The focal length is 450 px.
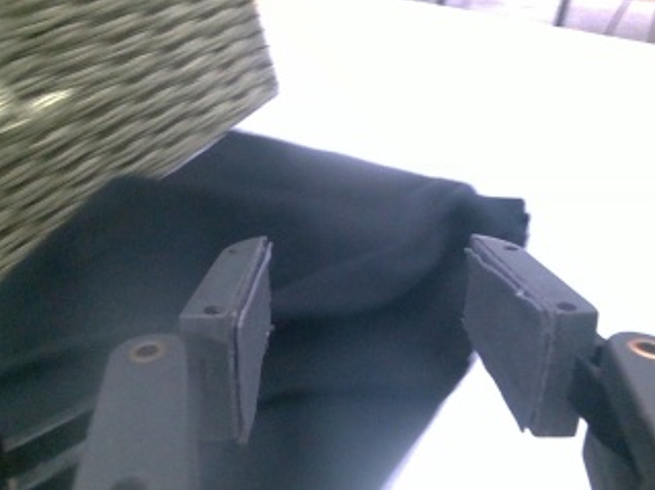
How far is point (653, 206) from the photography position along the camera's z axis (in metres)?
0.202

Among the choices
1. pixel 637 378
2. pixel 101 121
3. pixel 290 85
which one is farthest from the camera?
pixel 290 85

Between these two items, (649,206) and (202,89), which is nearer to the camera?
(649,206)

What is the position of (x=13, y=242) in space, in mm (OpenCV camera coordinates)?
(-157, -1, 222)

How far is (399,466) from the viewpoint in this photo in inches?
5.84

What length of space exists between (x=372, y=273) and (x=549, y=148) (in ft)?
0.406

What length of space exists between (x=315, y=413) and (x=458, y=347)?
61 mm

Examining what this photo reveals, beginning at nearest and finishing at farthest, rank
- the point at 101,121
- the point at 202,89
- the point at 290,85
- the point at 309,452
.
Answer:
the point at 309,452 → the point at 101,121 → the point at 202,89 → the point at 290,85

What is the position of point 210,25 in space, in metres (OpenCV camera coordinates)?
(-0.066, -0.125, 0.251)

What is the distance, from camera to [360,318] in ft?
0.607

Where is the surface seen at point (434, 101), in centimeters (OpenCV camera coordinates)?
(6.6, -8.9, 27.6)

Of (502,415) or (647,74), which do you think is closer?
(502,415)

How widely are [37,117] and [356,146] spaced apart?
0.161 m

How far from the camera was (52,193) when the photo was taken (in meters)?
0.226

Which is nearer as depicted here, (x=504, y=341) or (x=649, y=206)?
(x=504, y=341)

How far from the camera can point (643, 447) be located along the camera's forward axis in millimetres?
52

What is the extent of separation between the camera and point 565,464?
0.475 feet

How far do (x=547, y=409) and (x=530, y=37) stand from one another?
35.0 cm

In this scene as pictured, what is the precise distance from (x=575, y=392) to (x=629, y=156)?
200 millimetres

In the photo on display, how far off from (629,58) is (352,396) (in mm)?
309

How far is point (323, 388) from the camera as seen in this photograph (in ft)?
0.555

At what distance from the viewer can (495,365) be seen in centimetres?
9.2

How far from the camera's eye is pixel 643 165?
0.218 metres
